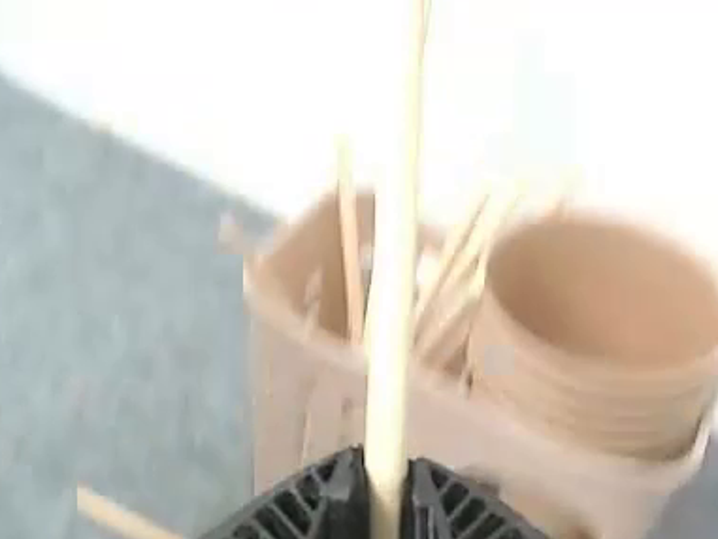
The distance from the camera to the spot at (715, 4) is 36.8 cm.
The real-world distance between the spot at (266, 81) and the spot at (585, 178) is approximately 20.0 cm.
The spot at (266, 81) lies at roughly 52.0 cm from the camera.
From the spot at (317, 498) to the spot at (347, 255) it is 22.3 cm.
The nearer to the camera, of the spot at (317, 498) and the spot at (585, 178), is the spot at (317, 498).
